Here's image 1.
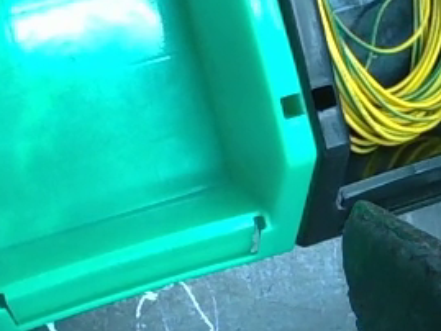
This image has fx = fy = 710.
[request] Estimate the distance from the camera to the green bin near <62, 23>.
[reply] roughly 271 mm
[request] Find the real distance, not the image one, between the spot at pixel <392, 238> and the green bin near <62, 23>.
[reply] roughly 184 mm
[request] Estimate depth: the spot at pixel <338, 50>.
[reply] roughly 245 mm
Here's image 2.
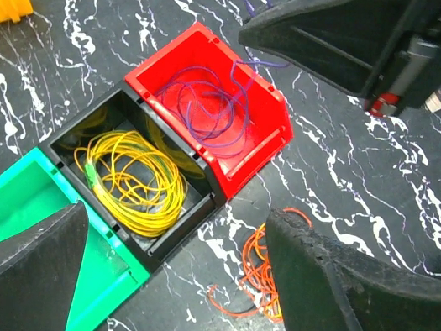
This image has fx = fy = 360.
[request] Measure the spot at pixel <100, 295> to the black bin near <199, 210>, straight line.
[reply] roughly 139 mm
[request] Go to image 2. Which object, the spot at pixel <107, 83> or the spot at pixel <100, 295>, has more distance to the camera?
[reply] the spot at pixel <107, 83>
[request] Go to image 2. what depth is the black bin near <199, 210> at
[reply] roughly 410 mm
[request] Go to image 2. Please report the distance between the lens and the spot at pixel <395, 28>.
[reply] roughly 165 mm
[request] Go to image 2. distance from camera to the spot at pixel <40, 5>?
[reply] roughly 505 mm
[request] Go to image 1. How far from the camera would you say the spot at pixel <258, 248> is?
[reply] roughly 258 mm
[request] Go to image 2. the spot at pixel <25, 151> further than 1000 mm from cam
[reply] no
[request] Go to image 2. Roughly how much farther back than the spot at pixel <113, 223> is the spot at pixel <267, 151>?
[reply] roughly 97 mm
